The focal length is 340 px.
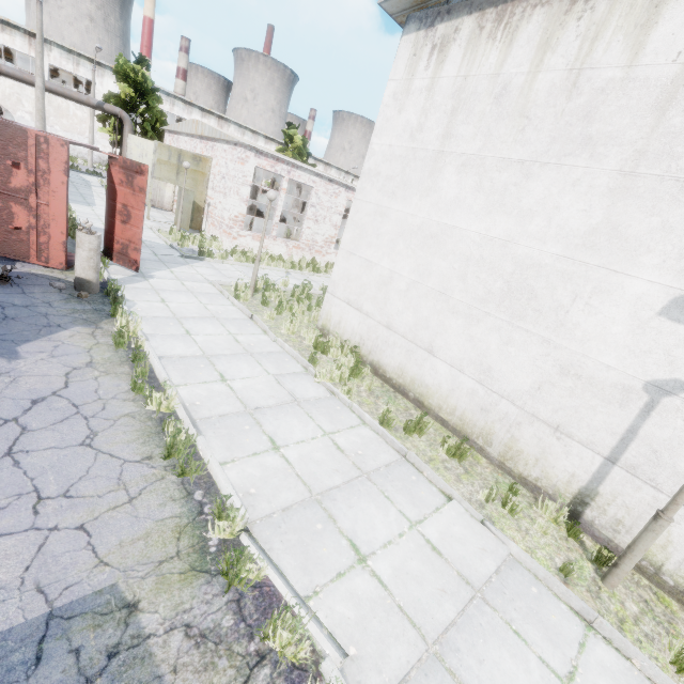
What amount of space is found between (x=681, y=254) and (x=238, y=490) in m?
6.74

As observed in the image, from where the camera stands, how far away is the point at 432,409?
7.62 metres

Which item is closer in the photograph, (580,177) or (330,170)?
(580,177)

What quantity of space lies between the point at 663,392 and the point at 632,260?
1969mm

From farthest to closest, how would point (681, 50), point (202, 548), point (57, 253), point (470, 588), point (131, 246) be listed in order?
point (131, 246)
point (57, 253)
point (681, 50)
point (470, 588)
point (202, 548)

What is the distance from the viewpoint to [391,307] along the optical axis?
27.5 feet

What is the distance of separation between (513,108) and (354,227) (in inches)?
167

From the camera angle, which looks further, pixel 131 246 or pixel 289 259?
pixel 289 259

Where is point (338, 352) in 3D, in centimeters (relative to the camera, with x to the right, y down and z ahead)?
(-10, 27, 899)

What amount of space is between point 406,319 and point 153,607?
6.63m

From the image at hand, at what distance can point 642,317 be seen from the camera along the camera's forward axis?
197 inches

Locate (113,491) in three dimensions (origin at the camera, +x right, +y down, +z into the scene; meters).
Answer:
(-2.56, 1.67, 3.84)

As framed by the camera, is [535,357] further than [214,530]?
Yes

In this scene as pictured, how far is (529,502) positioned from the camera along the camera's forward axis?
5.90m

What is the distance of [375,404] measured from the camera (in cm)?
745

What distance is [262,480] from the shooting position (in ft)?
15.1

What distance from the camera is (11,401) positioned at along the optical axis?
4.55 metres

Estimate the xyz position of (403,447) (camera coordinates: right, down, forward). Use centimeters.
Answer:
(108, 186, 604)

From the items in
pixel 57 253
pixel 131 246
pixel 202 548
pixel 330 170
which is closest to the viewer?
pixel 202 548

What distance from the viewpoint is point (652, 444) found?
16.3ft

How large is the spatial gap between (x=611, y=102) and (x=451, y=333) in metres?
4.41

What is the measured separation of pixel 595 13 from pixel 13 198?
12233 millimetres

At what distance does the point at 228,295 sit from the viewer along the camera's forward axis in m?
10.8
